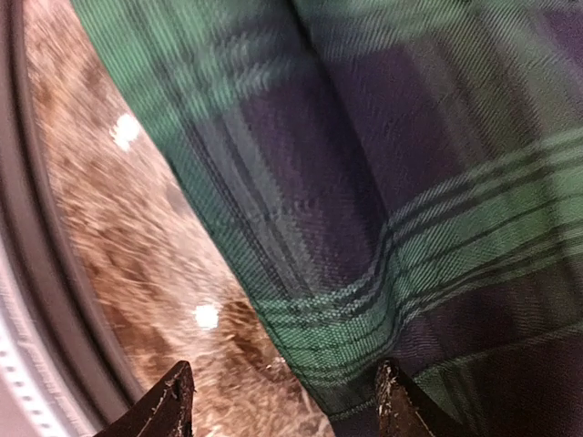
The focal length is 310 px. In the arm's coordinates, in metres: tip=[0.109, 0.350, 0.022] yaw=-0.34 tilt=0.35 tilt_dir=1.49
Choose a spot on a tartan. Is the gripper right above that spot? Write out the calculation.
Tartan: pixel (375, 155)
Spot straight below the gripper: (287, 359)
Gap right in the image: about 0.027 m
Gap up in the image: about 0.070 m
Image right, in the arm's axes = (cos(yaw), sin(yaw)) = (cos(-0.34), sin(-0.34)) = (0.943, -0.333)
Image up, in the arm's axes = (-sin(yaw), cos(yaw)) = (0.333, 0.943)
Move = gap right * image right + gap up * image up = 0.027 * (0.943, -0.333) + 0.070 * (0.333, 0.943) = (0.049, 0.057) m
New position = tip + move = (0.109, 0.350) + (0.049, 0.057) = (0.158, 0.407) m
Length of the move = sqrt(0.049^2 + 0.057^2) = 0.075 m
Lined up (within 0.02 m)? 0.075 >= 0.02, so no
